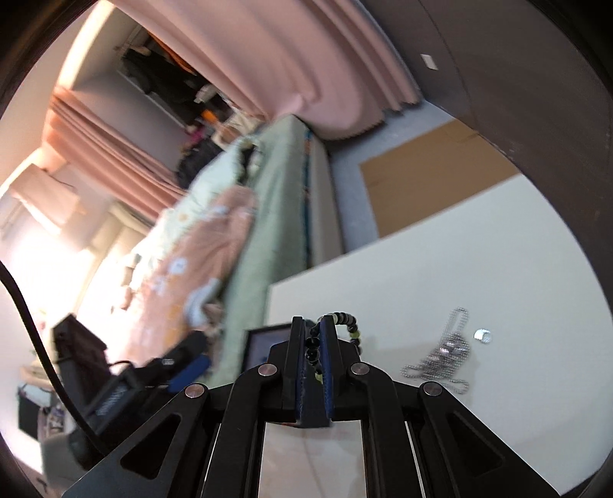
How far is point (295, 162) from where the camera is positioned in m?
0.842

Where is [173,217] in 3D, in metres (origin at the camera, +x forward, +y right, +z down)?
(1.012, -0.675, -0.228)

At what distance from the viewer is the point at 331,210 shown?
0.941 metres

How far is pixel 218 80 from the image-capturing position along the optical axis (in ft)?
3.412

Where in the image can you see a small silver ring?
(482, 335)

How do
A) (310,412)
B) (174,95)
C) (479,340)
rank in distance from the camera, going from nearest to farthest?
(479,340), (310,412), (174,95)

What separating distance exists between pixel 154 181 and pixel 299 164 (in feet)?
4.854

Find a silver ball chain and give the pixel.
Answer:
[441, 358]

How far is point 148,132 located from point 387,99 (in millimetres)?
2074

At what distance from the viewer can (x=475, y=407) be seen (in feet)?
0.457

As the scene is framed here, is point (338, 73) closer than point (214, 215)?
No

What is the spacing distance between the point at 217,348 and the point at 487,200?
0.499m

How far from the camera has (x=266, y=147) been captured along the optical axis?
3.273 feet

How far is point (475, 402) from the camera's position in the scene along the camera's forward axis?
0.142 metres

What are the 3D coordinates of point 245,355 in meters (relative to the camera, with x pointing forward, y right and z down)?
(0.280, -0.083, 0.117)

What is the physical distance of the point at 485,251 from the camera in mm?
205

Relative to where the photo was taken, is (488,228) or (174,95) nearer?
(488,228)

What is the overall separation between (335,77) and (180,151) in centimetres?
166.0

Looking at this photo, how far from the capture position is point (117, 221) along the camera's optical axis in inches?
69.18
